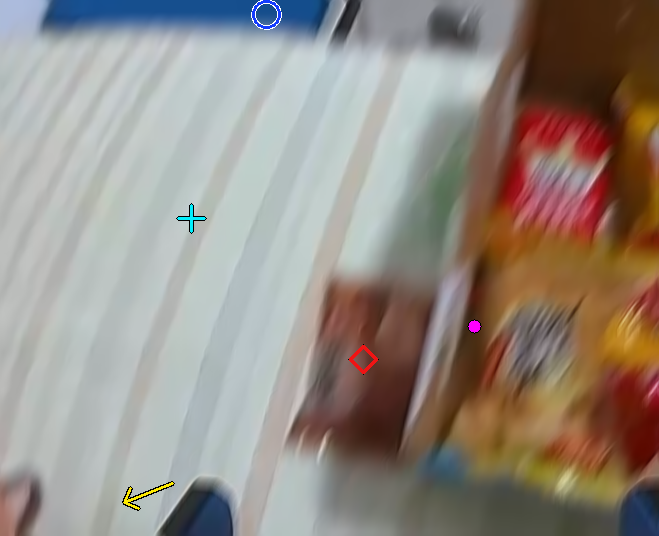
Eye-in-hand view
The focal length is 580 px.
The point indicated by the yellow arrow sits 29.5 cm from the camera.
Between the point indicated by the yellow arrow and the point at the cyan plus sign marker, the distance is 17.3 cm.
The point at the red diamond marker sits 30.3 cm from the camera.
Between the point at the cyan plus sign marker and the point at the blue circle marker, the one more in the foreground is the point at the cyan plus sign marker.
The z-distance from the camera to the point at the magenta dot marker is 26.9 cm.
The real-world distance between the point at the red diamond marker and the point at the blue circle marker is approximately 57.9 cm.
